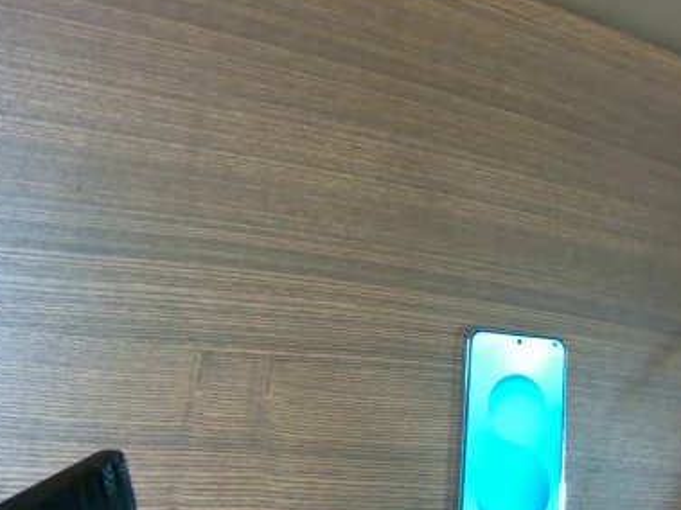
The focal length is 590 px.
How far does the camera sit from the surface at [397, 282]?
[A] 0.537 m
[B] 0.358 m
[B]
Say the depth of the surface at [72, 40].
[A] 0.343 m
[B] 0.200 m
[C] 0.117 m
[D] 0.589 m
[A]
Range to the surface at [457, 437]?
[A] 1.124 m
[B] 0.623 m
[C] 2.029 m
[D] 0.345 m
[D]
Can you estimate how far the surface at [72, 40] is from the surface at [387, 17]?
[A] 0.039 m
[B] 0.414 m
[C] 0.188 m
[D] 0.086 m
[C]
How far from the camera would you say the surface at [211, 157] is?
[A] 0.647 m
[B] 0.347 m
[B]
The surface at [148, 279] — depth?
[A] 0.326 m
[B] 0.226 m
[A]
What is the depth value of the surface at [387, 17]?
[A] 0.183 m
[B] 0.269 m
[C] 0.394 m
[C]
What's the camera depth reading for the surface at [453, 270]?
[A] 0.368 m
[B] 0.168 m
[A]
